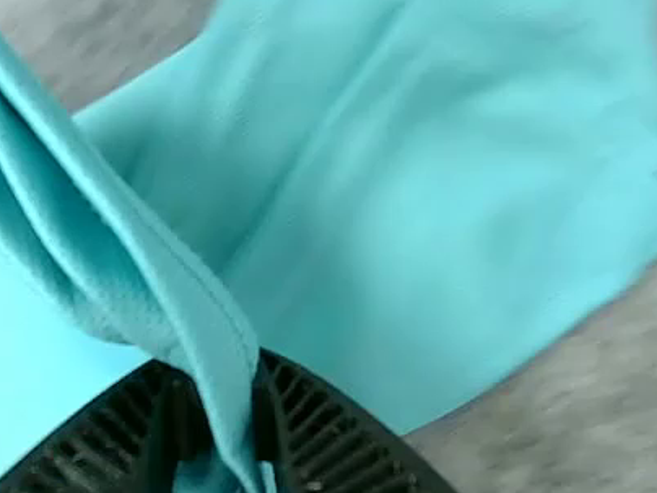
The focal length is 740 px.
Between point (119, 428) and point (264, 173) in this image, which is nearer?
point (119, 428)

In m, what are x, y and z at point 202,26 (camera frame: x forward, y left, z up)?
(0.204, 0.035, 0.061)

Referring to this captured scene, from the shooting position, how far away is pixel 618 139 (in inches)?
8.44

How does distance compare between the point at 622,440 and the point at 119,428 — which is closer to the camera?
the point at 119,428

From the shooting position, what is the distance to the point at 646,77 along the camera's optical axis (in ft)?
0.707

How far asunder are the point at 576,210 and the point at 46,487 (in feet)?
0.544

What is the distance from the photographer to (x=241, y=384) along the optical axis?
12.4cm

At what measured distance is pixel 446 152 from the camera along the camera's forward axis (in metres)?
0.202

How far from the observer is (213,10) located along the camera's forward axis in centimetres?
20.4

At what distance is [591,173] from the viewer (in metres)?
0.213

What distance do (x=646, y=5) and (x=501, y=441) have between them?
0.130 meters

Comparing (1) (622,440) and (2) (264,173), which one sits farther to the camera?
(1) (622,440)

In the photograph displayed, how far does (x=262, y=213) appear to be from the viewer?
0.625 feet

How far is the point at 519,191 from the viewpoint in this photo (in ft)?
0.683

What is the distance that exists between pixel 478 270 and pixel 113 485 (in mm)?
137

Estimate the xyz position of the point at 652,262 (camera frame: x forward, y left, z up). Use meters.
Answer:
(0.226, -0.094, -0.005)

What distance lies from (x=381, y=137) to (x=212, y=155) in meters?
0.044
